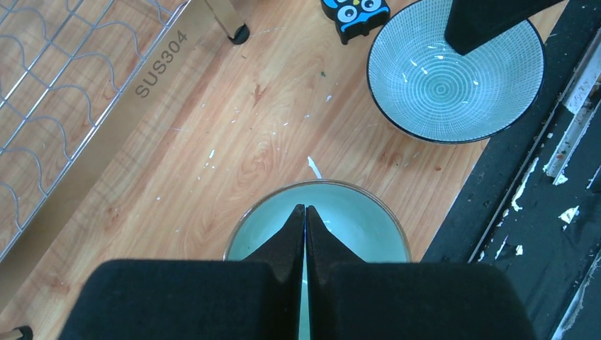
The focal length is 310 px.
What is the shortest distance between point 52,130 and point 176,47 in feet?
0.715

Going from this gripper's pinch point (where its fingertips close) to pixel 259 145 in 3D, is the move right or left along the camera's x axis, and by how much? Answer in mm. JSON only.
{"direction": "left", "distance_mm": 44}

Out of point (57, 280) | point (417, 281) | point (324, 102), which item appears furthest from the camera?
point (57, 280)

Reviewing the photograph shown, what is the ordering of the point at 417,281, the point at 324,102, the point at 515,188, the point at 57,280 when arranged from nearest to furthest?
the point at 417,281 < the point at 515,188 < the point at 324,102 < the point at 57,280

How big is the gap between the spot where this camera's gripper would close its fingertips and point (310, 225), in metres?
0.037

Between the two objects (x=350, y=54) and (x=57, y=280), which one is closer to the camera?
(x=350, y=54)

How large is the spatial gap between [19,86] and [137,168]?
0.222 meters

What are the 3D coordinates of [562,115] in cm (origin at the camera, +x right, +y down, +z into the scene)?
(20.2, -4.5, 23.8)

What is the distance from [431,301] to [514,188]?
25.4 centimetres

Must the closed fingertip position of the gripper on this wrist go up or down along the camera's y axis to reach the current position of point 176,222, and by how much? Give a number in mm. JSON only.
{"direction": "down", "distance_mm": 29}

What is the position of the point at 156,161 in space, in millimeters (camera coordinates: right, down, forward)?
(-153, -12, 313)

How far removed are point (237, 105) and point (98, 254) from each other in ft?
0.679

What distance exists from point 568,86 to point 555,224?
0.112 m

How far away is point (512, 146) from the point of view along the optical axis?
244 mm

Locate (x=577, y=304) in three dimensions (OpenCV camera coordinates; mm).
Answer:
(187, 91, 208)

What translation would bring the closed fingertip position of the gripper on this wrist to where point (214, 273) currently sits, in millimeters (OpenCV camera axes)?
(-9, -7, -116)

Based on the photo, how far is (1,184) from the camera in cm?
35.5

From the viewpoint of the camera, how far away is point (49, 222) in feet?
0.816

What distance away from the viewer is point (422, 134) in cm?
19.9

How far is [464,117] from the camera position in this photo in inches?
8.69

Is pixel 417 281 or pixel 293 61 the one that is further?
pixel 293 61

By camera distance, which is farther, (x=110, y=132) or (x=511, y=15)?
(x=110, y=132)

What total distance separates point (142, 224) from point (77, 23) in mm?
282

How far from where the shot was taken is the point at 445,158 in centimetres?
25.0

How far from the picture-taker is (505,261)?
0.743 ft

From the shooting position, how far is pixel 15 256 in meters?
0.242

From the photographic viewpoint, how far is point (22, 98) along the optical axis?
1.231 ft
